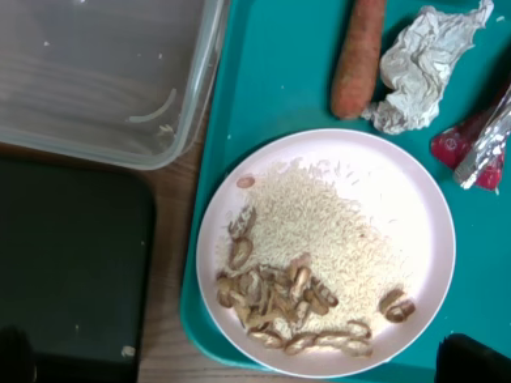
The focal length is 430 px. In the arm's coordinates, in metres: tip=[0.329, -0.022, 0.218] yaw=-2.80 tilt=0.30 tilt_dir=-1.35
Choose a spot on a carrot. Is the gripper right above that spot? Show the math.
Carrot: at (356, 75)
Going straight down, the gripper lands at: (223, 201)
Gap right in the image ≈ 0.085 m
Gap up in the image ≈ 0.087 m
Image right, in the arm's axes = (cos(yaw), sin(yaw)) = (cos(-2.80), sin(-2.80)) = (-0.942, -0.335)
Image up, in the arm's axes = (-sin(yaw), cos(yaw)) = (0.335, -0.942)
Move = gap right × image right + gap up × image up = 0.085 × (-0.942, -0.335) + 0.087 × (0.335, -0.942) = (-0.051, -0.110) m
New position = tip + move = (0.329, -0.022) + (-0.051, -0.110) = (0.278, -0.132) m
Length of the move = √((-0.051)² + (-0.110)²) = 0.121 m
Lined up (within 0.02 m)? 0.121 ≥ 0.02, so no
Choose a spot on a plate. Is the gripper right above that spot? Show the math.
Plate: at (379, 178)
Going straight down, the gripper lands at: (223, 201)
Gap right in the image ≈ 0.112 m
Gap up in the image ≈ 0.017 m
Image right, in the arm's axes = (cos(yaw), sin(yaw)) = (cos(-2.80), sin(-2.80)) = (-0.942, -0.335)
Image up, in the arm's axes = (-sin(yaw), cos(yaw)) = (0.335, -0.942)
Move = gap right × image right + gap up × image up = 0.112 × (-0.942, -0.335) + 0.017 × (0.335, -0.942) = (-0.100, -0.054) m
New position = tip + move = (0.329, -0.022) + (-0.100, -0.054) = (0.229, -0.076) m
Length of the move = √((-0.100)² + (-0.054)²) = 0.114 m
Lined up (within 0.02 m)? 0.114 ≥ 0.02, so no
